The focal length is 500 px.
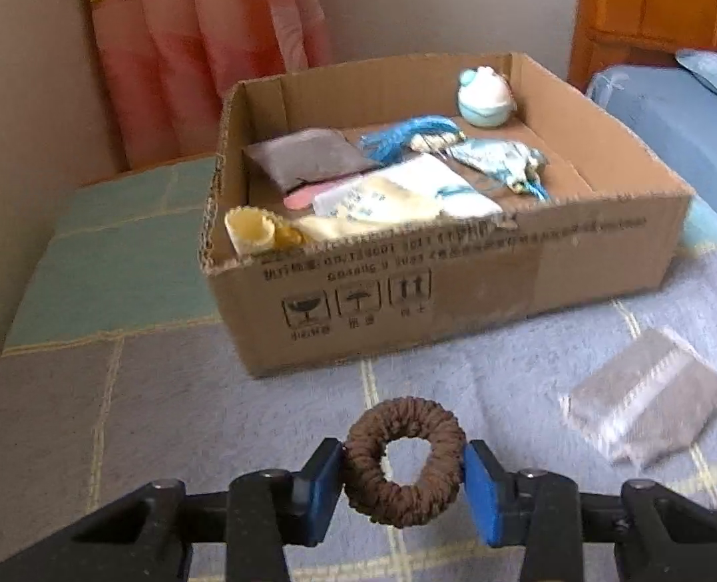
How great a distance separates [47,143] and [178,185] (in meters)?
0.185

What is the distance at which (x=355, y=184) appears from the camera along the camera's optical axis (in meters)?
0.305

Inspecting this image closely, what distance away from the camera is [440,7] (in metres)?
0.968

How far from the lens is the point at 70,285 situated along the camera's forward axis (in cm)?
32.3

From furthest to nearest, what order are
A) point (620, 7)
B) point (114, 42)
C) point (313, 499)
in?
point (620, 7) → point (114, 42) → point (313, 499)

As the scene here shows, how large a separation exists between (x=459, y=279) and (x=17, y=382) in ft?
0.912

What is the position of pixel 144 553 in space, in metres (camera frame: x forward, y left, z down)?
(0.066, 0.036, 0.041)

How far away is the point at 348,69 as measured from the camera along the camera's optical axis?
38.7cm

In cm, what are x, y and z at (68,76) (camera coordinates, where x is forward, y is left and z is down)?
(48.0, 35.1, -26.1)

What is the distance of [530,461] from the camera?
20.5 cm

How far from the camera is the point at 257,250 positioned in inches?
7.43

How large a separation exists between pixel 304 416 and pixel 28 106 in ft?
1.374

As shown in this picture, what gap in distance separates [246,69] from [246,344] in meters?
0.534

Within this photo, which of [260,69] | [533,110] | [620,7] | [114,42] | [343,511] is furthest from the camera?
[620,7]

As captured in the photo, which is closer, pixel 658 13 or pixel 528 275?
pixel 528 275

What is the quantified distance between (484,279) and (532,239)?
0.099ft

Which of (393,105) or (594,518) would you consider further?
(393,105)

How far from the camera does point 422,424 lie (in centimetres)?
15.4

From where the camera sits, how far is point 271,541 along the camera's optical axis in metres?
0.074

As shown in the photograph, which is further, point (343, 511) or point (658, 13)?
point (658, 13)

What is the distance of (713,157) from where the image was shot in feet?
2.078

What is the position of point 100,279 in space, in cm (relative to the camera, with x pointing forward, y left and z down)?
(32.4, 18.7, -1.2)

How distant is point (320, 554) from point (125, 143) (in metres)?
0.638
